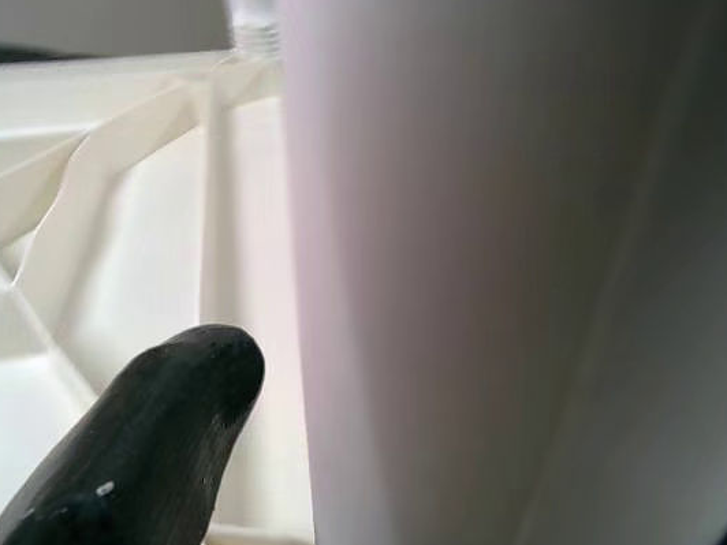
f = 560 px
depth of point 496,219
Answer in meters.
0.04 meters

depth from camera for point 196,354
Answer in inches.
3 inches

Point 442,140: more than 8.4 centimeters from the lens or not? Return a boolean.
False

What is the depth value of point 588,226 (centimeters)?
4 centimeters

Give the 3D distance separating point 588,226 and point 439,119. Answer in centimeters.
3 centimeters

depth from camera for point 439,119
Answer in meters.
0.06 meters

